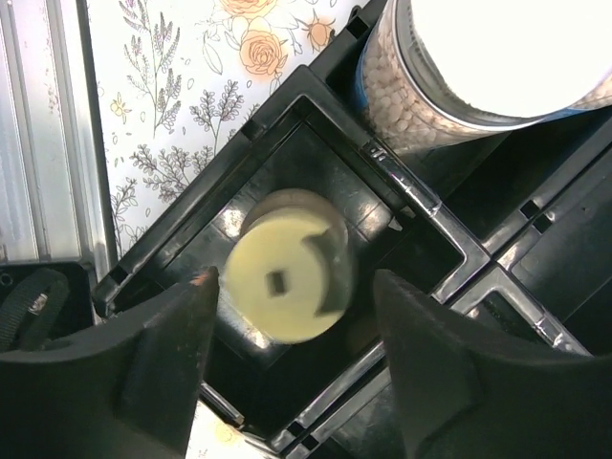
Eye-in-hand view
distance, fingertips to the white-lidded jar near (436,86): 8 centimeters
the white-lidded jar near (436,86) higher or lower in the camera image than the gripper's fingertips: higher
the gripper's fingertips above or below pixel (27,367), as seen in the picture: above
